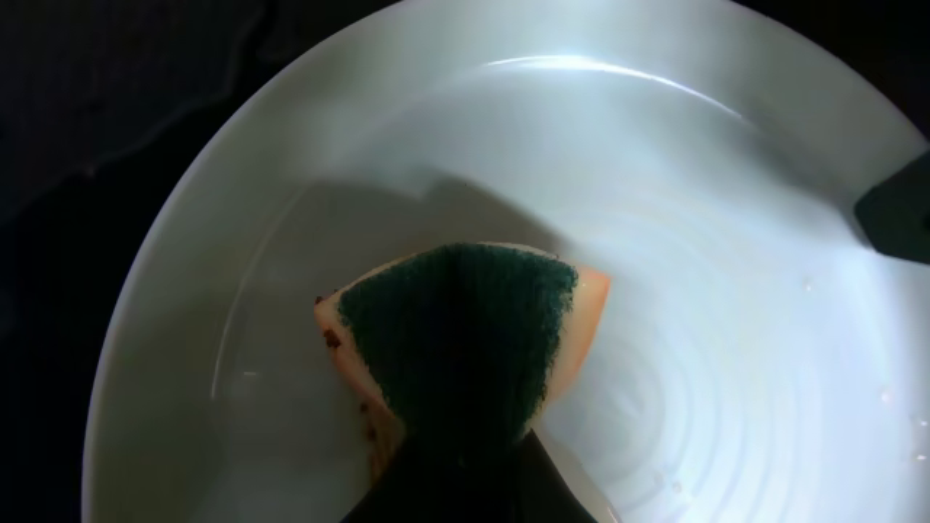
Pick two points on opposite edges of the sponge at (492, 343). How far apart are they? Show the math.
True span ≈ 3.6 cm
Opposite edges: (392, 262), (556, 394)
Span in the image = √((556 − 392)² + (394 − 262)²) = 211 px
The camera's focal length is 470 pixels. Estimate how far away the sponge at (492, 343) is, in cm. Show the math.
Distance = focal length × true span / span in the image = 470 × 3.6 / 211 = 8.0 cm
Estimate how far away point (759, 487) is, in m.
0.11
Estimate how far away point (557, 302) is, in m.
0.08
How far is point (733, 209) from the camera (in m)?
0.12
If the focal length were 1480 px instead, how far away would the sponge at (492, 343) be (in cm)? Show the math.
Distance = focal length × true span / span in the image = 1480 × 3.6 / 211 = 25.3 cm
